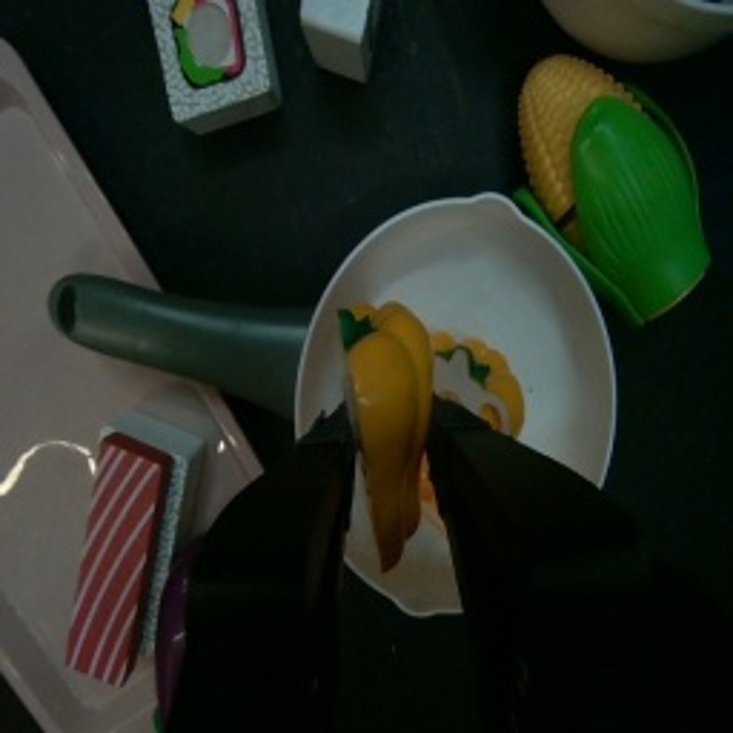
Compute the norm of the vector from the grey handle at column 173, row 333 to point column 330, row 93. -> Around 9.4 centimeters, point to point.
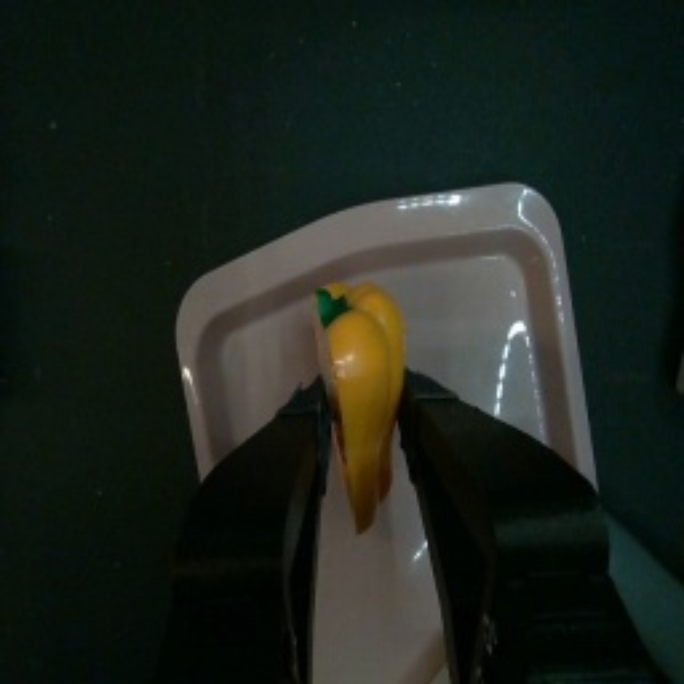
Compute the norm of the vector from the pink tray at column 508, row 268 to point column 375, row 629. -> Around 12.5 centimeters, point to point.
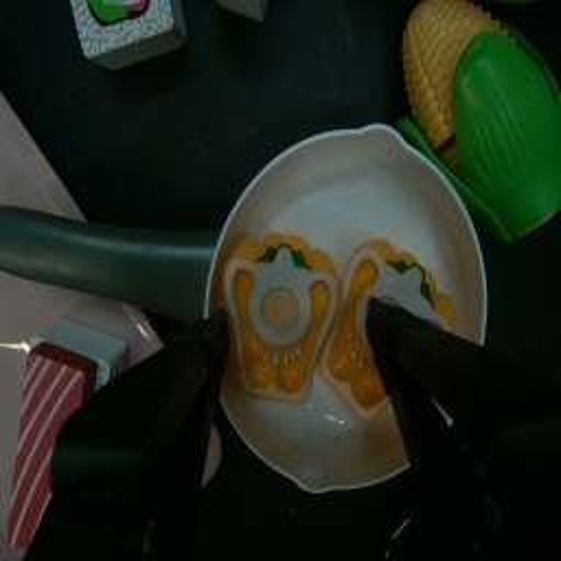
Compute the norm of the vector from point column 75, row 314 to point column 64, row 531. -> Around 12.0 centimeters, point to point.
